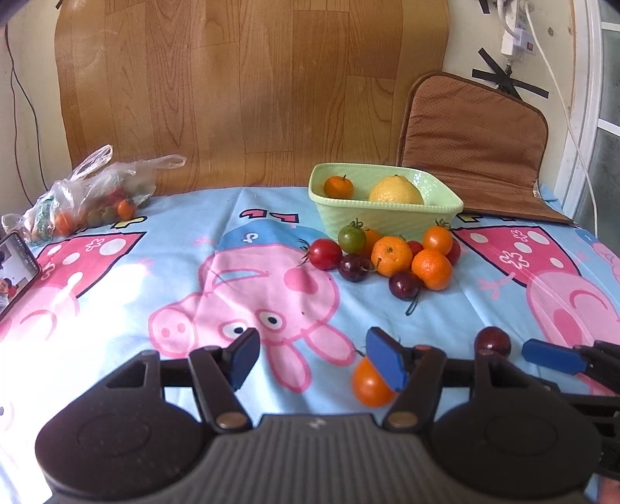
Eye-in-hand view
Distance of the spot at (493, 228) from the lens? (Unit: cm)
36.0 centimeters.

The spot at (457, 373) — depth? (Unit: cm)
8.4 centimeters.

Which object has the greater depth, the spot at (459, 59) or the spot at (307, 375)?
The spot at (459, 59).

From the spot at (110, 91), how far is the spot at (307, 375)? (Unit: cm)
58.3 centimeters.

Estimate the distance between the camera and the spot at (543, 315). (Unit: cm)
21.1 centimeters.

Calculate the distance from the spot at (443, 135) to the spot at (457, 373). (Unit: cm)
50.3 centimeters.

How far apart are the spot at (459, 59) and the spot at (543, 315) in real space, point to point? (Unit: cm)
46.9 centimeters.

